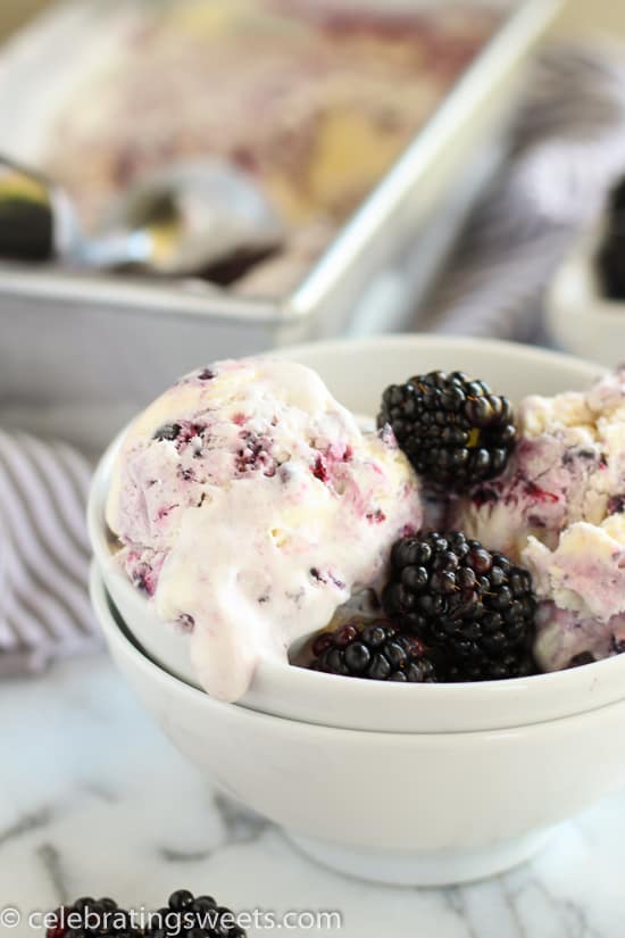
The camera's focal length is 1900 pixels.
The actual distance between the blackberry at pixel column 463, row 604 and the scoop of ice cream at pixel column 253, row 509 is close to 43 mm.
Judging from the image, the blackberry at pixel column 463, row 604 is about 33 mm long.
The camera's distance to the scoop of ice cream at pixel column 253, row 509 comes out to 356 mm.
